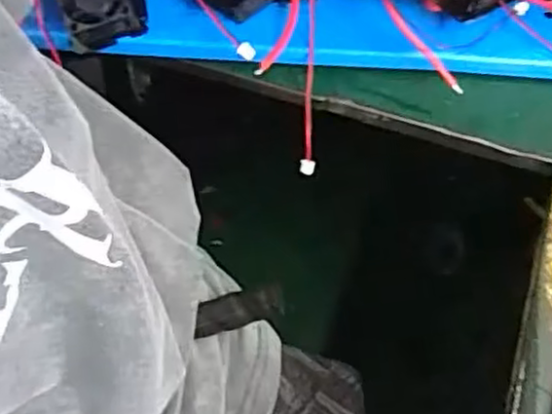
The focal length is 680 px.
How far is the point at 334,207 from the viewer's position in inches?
33.97

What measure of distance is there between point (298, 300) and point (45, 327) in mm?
651

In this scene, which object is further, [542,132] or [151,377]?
[542,132]

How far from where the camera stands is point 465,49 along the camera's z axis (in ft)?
1.402

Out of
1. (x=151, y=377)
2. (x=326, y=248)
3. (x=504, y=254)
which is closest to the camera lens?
(x=151, y=377)

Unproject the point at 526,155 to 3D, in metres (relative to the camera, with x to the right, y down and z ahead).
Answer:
(0.159, -0.032, 0.415)

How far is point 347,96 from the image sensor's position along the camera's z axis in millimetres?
446

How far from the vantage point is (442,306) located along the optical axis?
85.9cm

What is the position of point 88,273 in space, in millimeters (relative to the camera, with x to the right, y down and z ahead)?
(-63, 21, 251)

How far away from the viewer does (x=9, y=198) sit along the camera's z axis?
21.0cm

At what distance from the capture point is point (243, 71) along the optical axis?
46.0cm

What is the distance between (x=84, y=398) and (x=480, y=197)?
576mm

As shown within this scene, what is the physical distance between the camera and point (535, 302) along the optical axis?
36.9 centimetres

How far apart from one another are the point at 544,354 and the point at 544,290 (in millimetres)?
35

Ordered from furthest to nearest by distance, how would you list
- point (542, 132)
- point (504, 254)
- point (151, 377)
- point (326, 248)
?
point (326, 248) > point (504, 254) > point (542, 132) > point (151, 377)

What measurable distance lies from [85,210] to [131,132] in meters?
0.193

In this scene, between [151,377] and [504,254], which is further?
[504,254]

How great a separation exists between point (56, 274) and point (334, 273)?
2.184 ft

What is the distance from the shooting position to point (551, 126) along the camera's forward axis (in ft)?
1.362

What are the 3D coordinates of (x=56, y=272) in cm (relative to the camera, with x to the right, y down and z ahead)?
(-7.3, 2.1, 25.0)

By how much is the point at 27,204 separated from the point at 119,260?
0.046 metres

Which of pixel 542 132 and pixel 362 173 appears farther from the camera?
pixel 362 173

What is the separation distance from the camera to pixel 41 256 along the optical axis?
0.240 meters
